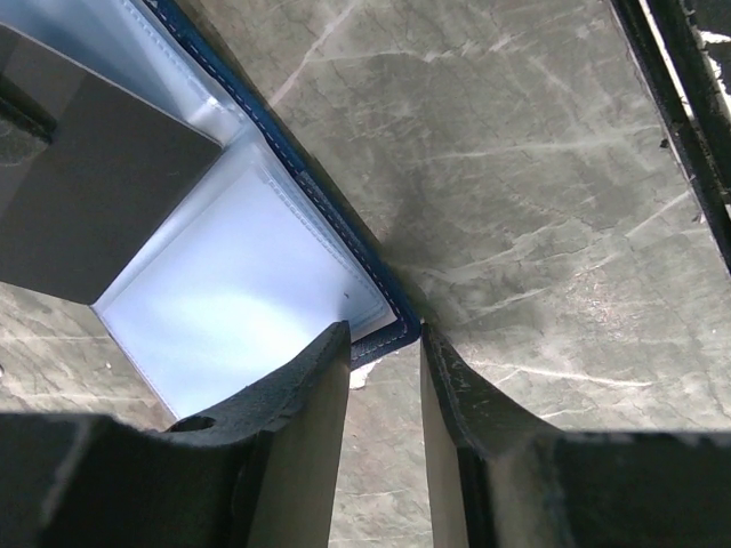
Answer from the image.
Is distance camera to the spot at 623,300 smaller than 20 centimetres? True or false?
True.
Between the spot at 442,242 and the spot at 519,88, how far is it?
The distance of the spot at 519,88 from the spot at 442,242 is about 0.044 metres.
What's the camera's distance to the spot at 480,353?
Along the camera's viewing axis, the spot at 480,353 is 0.149 metres out.
